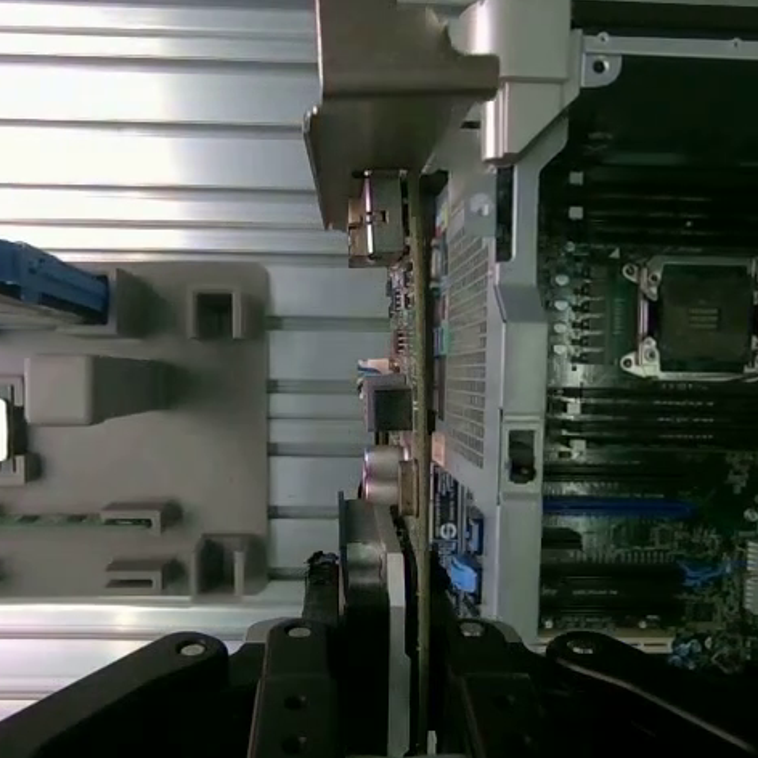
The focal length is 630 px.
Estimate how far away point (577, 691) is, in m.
0.097
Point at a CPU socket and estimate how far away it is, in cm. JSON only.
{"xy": [704, 307], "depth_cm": 38.3}
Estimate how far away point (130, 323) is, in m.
0.372
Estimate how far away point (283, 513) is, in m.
0.401
